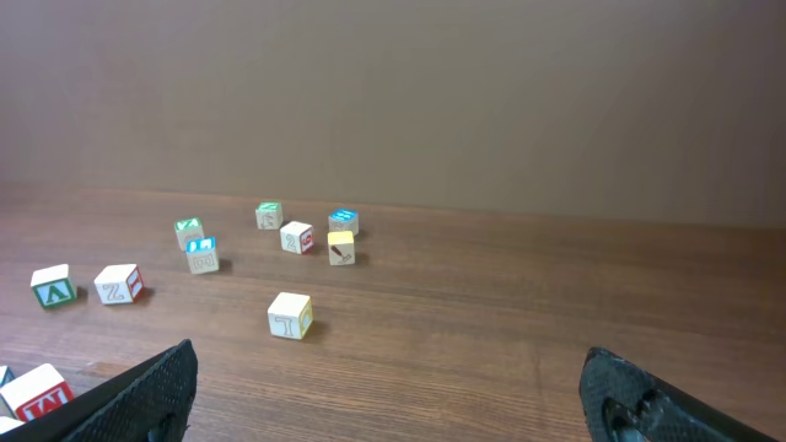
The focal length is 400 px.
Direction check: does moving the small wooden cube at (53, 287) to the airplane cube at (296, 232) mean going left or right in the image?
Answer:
right
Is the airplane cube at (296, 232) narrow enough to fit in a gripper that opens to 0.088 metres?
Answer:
Yes.
